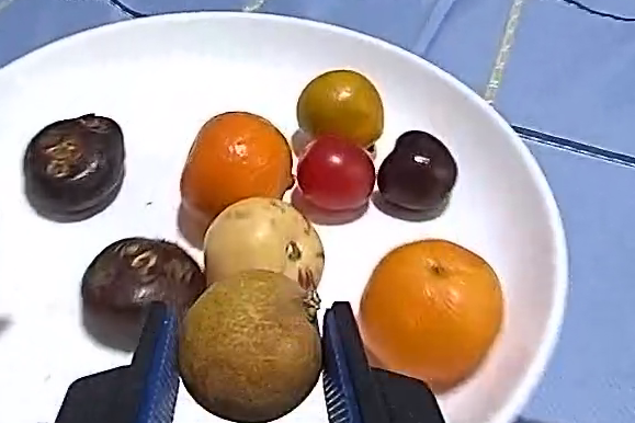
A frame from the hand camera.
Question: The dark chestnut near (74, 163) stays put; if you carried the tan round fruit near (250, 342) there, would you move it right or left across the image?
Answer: left

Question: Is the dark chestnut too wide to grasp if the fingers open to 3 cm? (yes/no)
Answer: yes

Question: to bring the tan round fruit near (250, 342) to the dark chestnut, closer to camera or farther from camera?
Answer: farther

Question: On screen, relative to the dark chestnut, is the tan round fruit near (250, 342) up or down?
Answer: down

